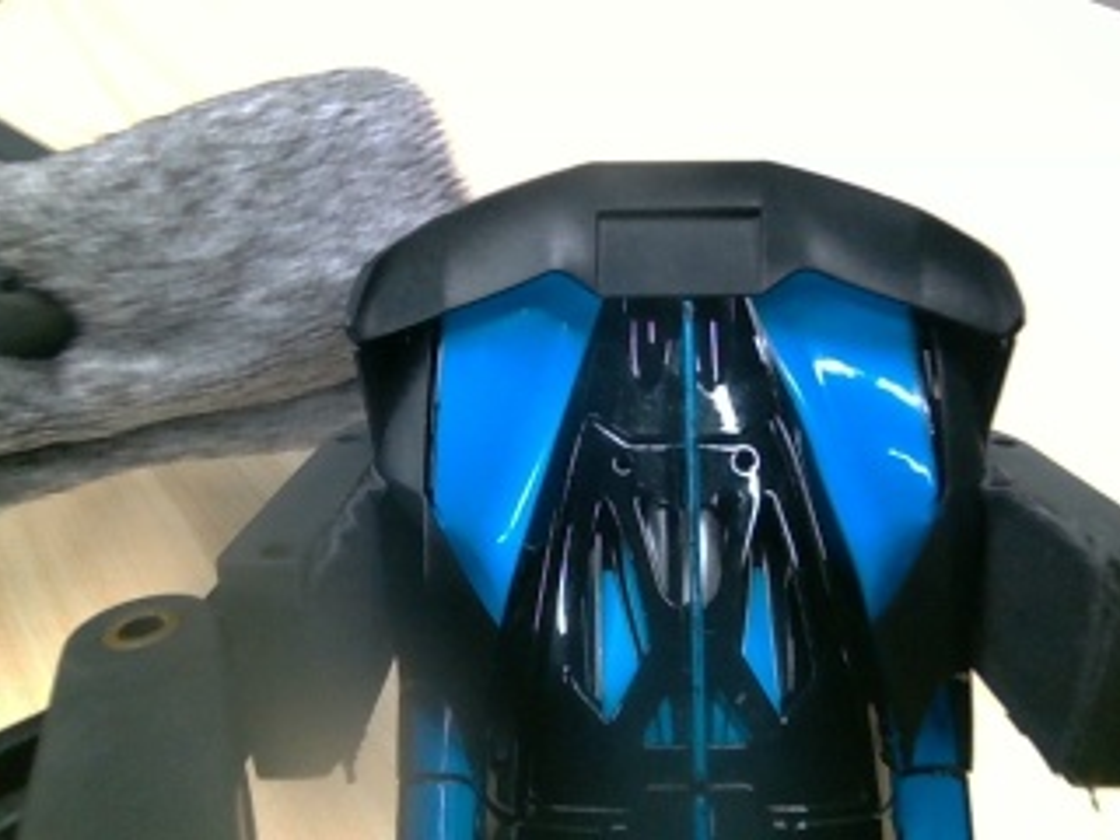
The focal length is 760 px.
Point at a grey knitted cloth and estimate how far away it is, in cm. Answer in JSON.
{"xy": [197, 229], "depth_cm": 13.4}
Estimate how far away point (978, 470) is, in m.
0.076
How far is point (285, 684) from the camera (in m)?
0.064
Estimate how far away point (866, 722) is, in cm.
7.3
